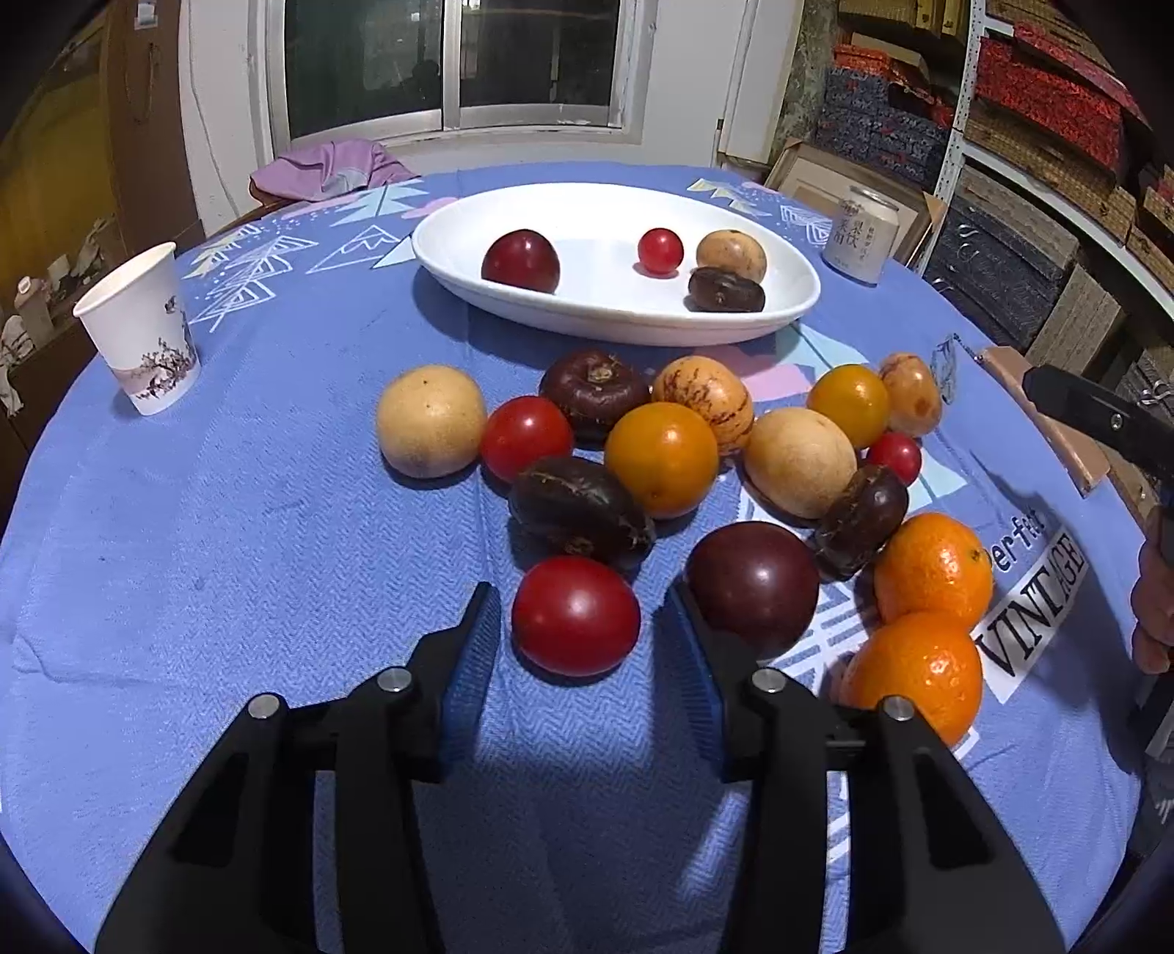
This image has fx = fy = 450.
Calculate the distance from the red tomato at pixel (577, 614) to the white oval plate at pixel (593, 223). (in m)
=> Approximately 0.323 meters
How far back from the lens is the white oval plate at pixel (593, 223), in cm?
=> Approximately 31.9 centimeters
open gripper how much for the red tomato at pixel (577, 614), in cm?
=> Approximately 3.1 centimeters
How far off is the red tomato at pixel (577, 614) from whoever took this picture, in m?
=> Approximately 0.102 meters
